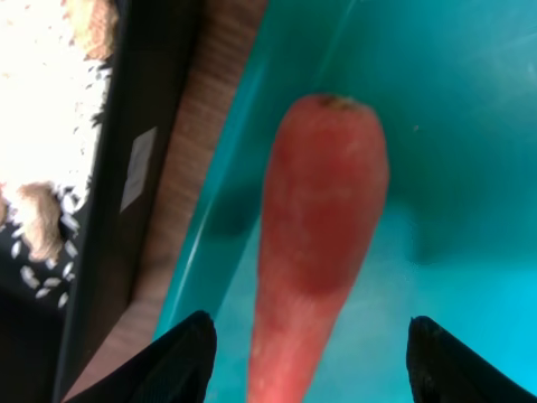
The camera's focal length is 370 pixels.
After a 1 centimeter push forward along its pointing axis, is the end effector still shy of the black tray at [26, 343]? yep
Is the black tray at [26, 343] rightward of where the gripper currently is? nope
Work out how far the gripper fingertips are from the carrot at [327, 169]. 0.045 meters
